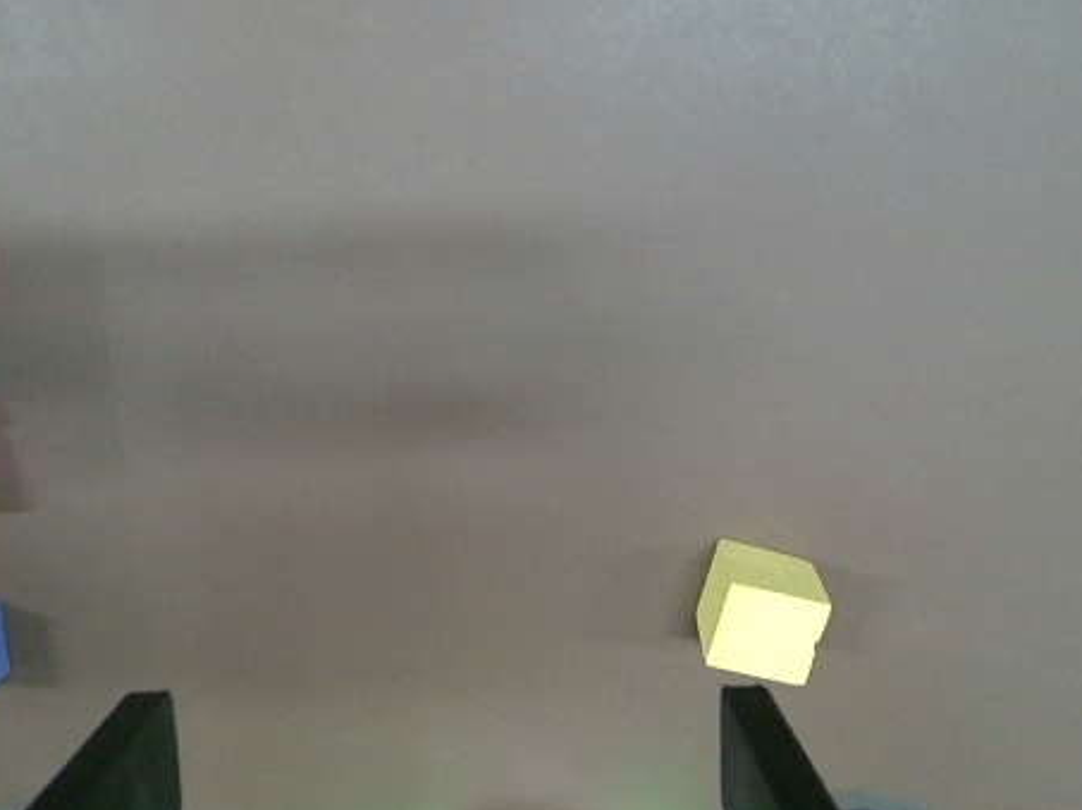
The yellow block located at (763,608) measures 7.7cm across.
